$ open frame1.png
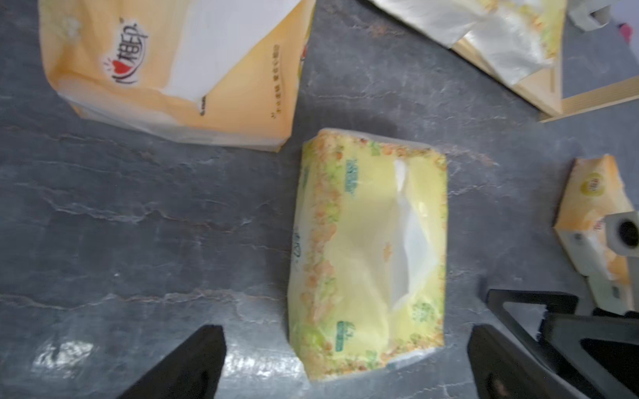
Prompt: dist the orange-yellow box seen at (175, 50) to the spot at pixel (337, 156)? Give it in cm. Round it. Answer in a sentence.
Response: Between the orange-yellow box seen at (175, 50) and the spot at pixel (337, 156), the distance is 9 centimeters.

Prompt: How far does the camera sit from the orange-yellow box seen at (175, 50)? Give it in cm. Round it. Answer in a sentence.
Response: From where the picture was taken, the orange-yellow box seen at (175, 50) is about 12 centimeters away.

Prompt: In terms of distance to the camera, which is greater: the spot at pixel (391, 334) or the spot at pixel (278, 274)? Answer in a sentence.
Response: For the spot at pixel (391, 334) versus the spot at pixel (278, 274), the deeper object is the spot at pixel (278, 274).

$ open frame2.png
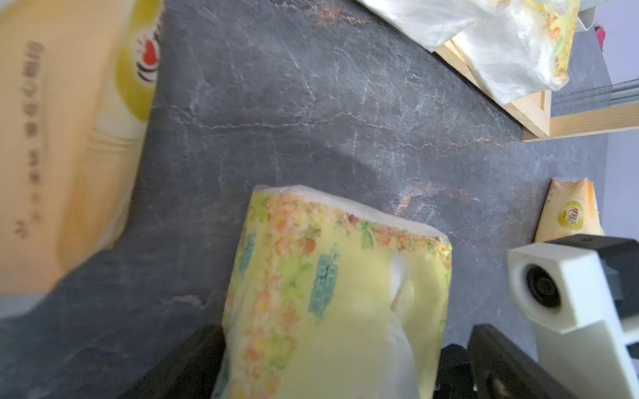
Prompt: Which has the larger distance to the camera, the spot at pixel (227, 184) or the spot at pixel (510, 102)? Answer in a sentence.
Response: Of the pair the spot at pixel (227, 184) and the spot at pixel (510, 102), the one farther out is the spot at pixel (510, 102).

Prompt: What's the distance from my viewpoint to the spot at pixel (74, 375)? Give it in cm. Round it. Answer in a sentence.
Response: Looking through the camera, the spot at pixel (74, 375) is about 9 centimeters away.

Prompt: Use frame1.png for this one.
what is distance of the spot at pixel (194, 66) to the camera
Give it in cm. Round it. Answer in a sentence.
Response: The range from the camera to the spot at pixel (194, 66) is 13 centimeters.

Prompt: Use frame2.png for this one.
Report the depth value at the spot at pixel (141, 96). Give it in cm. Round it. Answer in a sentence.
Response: The camera's distance to the spot at pixel (141, 96) comes out to 8 centimeters.

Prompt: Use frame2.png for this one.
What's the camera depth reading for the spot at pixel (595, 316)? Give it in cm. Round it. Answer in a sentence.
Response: The spot at pixel (595, 316) lies at roughly 9 centimeters from the camera.

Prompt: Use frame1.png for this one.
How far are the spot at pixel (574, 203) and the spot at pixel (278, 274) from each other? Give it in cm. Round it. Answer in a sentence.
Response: The segment joining the spot at pixel (574, 203) and the spot at pixel (278, 274) has a length of 38 centimeters.

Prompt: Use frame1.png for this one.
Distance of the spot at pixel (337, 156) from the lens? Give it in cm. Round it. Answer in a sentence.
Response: The estimated depth of the spot at pixel (337, 156) from the camera is 14 centimeters.

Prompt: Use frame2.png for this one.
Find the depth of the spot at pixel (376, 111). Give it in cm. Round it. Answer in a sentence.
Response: Seen from the camera, the spot at pixel (376, 111) lies at a depth of 15 centimeters.

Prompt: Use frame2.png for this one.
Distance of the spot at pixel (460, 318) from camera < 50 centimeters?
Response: Yes.

